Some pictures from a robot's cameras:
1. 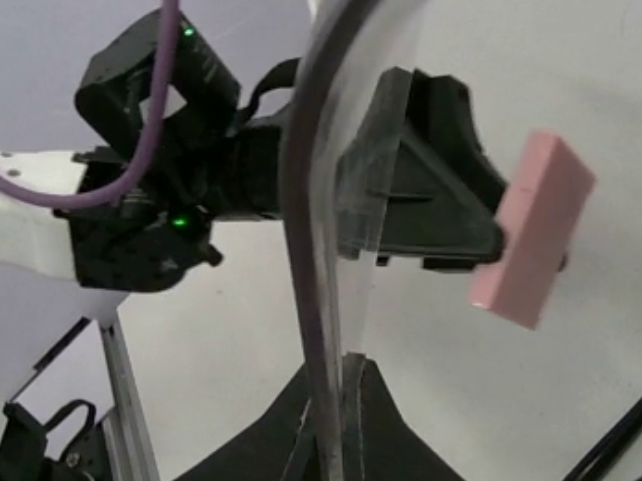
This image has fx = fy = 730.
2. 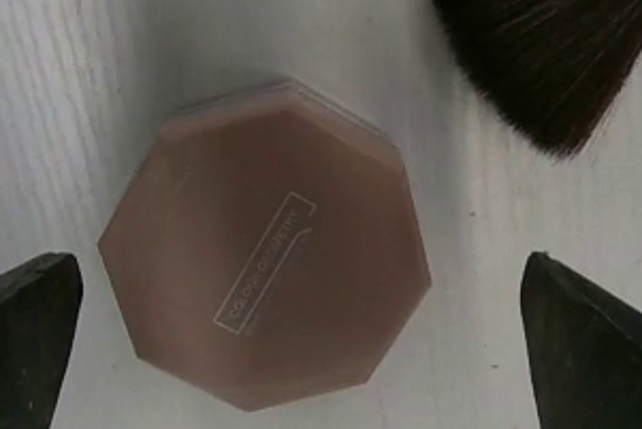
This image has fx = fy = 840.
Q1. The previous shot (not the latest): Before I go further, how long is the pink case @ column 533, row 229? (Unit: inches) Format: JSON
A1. {"estimate_in": 3}

